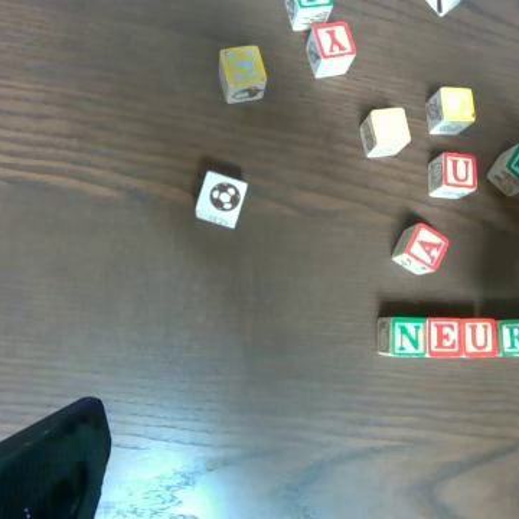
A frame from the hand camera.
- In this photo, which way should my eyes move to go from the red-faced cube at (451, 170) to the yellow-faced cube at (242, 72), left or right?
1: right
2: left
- 2
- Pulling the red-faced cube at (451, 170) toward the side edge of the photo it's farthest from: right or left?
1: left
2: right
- 1
